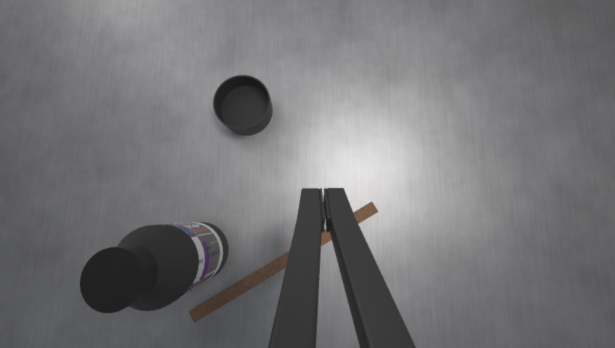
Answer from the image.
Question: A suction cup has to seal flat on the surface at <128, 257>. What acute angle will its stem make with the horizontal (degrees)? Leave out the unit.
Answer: 90

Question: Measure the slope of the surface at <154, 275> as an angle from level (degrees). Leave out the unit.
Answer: 89

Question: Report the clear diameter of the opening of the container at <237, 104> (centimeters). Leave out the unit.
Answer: 4.6

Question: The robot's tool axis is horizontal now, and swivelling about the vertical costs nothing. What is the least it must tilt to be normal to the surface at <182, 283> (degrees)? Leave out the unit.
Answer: 29

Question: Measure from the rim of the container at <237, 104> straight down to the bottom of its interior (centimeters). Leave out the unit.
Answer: 1.6

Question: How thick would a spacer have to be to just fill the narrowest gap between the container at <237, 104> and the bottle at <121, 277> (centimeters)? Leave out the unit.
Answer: 8.1

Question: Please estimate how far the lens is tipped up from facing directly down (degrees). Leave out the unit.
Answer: 9

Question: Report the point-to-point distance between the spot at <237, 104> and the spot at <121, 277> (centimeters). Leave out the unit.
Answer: 16.3

